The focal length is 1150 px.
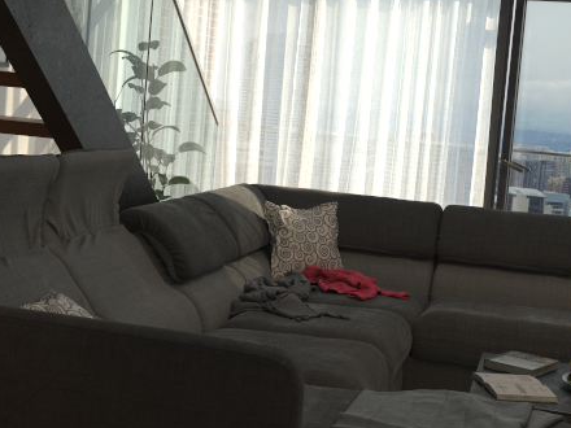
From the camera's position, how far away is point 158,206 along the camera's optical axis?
4306mm

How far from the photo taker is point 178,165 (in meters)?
5.16

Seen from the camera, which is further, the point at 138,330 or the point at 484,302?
the point at 484,302

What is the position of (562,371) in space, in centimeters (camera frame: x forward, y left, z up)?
(404, -96, -55)

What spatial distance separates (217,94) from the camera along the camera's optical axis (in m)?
7.14

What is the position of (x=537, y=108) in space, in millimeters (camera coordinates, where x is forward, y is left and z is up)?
(7166, -1574, 661)

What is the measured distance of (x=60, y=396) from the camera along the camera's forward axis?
270 centimetres

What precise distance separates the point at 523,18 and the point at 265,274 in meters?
3.05

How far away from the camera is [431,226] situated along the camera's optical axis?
5312mm

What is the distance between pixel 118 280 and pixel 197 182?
1.75 m

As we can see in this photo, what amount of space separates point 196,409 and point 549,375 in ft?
5.69

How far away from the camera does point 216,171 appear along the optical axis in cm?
720

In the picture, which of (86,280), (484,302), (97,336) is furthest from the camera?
(484,302)

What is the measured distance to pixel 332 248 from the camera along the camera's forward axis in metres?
5.24

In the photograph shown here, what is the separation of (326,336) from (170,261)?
61 cm

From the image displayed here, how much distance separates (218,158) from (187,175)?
1889 mm

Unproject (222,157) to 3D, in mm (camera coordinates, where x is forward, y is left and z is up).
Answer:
(7222, 396, 356)

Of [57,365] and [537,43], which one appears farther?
[537,43]

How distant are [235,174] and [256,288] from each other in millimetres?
2672

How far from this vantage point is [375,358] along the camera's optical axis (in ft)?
12.5

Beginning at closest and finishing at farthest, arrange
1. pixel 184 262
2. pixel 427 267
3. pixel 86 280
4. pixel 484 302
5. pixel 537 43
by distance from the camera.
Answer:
pixel 86 280 → pixel 184 262 → pixel 484 302 → pixel 427 267 → pixel 537 43

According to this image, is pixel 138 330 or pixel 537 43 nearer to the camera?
pixel 138 330

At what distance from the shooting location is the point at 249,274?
15.8 feet
